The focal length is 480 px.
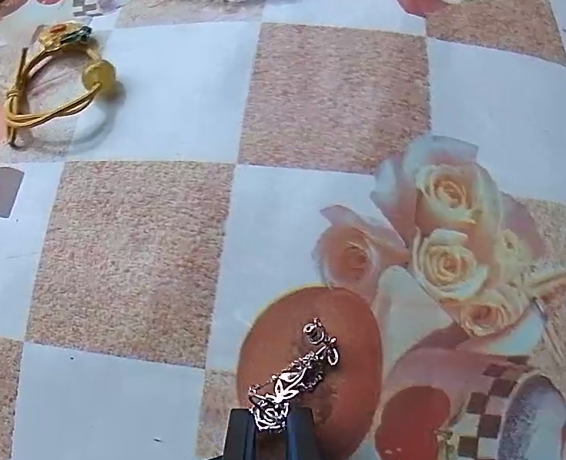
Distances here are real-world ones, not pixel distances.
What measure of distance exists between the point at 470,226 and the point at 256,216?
6.8cm

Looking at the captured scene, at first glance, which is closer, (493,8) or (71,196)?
(71,196)

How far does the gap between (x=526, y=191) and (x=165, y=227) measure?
121 mm

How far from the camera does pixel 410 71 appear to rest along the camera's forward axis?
16.6 centimetres

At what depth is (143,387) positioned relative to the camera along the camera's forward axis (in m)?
0.13

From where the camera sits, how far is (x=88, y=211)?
153mm

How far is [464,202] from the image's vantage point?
0.483ft

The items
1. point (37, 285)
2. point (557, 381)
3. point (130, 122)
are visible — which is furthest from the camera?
point (130, 122)

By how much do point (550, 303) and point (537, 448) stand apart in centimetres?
4.6

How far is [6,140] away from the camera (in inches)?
6.59

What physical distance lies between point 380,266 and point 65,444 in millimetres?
113

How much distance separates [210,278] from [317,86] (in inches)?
3.09

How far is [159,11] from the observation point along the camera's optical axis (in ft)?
0.61

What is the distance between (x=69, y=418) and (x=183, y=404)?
0.04 metres

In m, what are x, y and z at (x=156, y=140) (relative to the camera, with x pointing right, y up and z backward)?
(-0.044, 0.032, -0.161)

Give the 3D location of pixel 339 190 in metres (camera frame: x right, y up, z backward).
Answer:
(0.018, 0.013, -0.150)

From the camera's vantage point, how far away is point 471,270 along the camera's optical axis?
13.9 cm

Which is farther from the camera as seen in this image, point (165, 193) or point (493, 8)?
point (493, 8)

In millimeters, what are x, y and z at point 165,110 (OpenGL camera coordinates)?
(-42, 44, -165)

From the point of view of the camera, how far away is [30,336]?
139mm

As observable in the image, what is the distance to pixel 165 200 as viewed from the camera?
0.500ft

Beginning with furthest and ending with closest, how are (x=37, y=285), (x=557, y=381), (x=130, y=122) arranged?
(x=130, y=122) → (x=37, y=285) → (x=557, y=381)

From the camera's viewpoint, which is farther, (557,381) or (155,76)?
(155,76)
